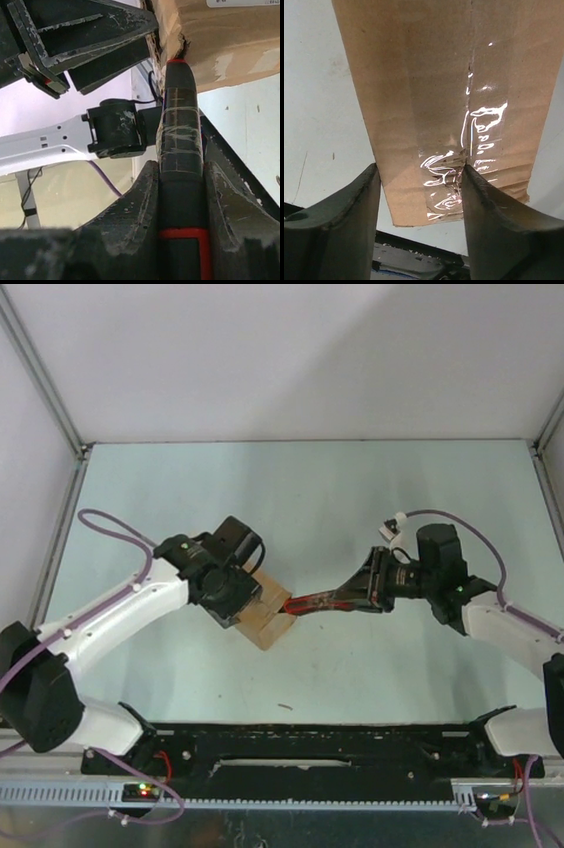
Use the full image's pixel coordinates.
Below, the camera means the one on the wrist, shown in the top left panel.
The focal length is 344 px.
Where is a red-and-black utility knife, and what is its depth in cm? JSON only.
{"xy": [180, 132], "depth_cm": 12.8}
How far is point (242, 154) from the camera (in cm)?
41.0
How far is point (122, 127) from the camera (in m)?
0.51
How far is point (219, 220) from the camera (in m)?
0.08
